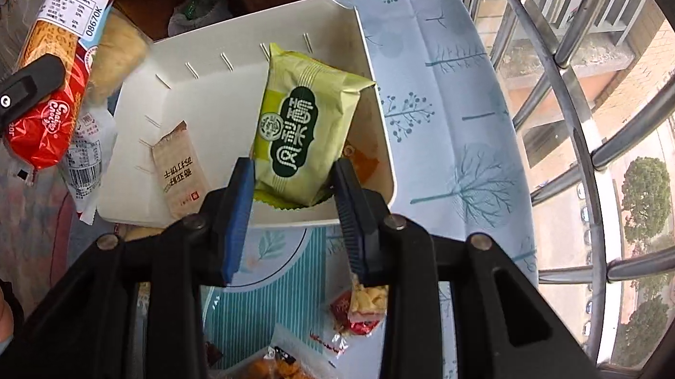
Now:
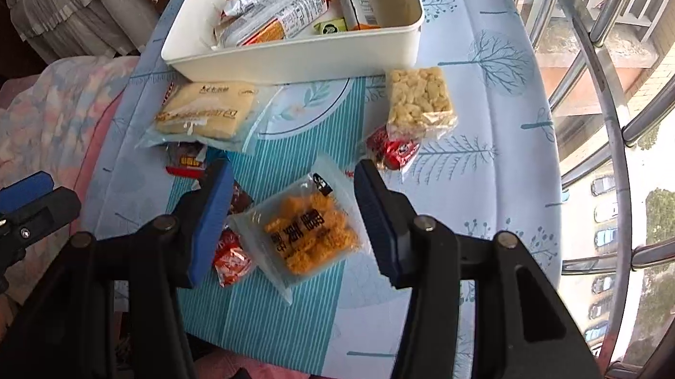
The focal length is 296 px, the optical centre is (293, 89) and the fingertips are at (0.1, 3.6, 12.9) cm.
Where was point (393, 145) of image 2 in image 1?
[357, 324]
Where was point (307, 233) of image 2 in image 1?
out of view
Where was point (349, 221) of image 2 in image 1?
out of view
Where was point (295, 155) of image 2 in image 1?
[257, 312]
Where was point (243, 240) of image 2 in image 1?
out of view
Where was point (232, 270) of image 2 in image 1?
out of view
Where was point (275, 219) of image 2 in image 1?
out of view
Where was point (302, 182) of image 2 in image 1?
[265, 353]
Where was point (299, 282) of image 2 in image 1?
out of view
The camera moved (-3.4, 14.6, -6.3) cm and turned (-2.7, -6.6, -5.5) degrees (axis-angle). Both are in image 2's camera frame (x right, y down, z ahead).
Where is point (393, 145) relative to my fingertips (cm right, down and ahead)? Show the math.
In image 1: (357, 324)
Lens distortion: too large to triangulate
Depth by eye ≈ 26.1 cm
Right of the camera ≈ 9.3 cm
Down from the camera ≈ 5.3 cm
From the fingertips = (right, down, depth) - fingertips = (9.3, 5.3, 26.1) - (0.1, 3.6, 12.9) = (9.2, 1.7, 13.2) cm
Would the fingertips close on that exact spot? no
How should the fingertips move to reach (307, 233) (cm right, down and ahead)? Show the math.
In image 1: out of view, so can't triangulate
Depth by eye ≈ 24.1 cm
Right of the camera ≈ 1.2 cm
Down from the camera ≈ 12.8 cm
From the fingertips = (right, down, depth) - fingertips = (1.2, 12.8, 24.1) - (0.1, 3.6, 12.9) = (1.1, 9.2, 11.2) cm
Would the fingertips close on that exact spot? no
